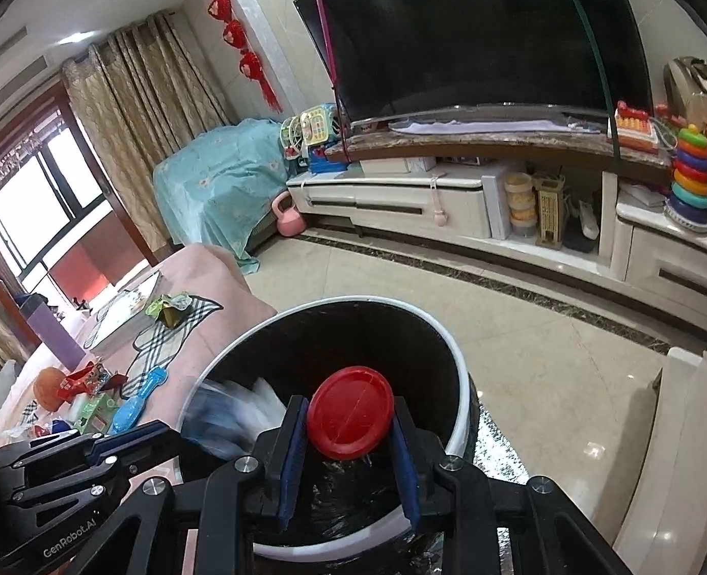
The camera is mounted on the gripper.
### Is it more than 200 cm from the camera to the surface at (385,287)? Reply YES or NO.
NO.

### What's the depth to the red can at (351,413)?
10.2 cm.

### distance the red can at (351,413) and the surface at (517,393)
67.7 cm.

